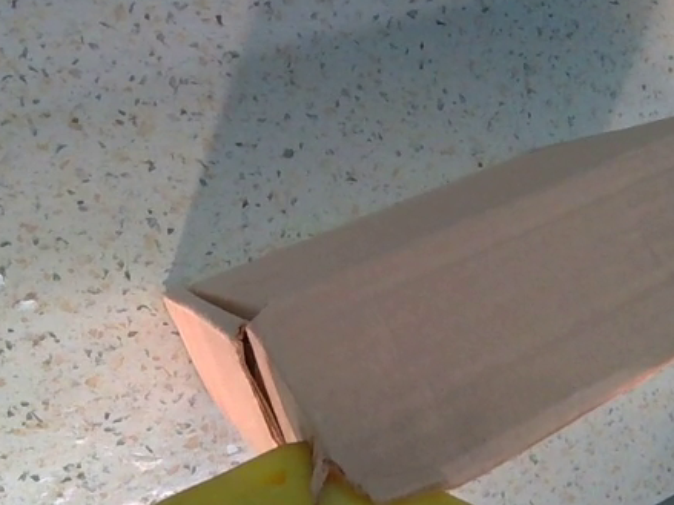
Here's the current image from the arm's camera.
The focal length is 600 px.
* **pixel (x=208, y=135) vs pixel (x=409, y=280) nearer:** pixel (x=409, y=280)
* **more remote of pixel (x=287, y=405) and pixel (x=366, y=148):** pixel (x=366, y=148)
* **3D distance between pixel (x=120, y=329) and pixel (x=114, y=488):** 5.1 cm
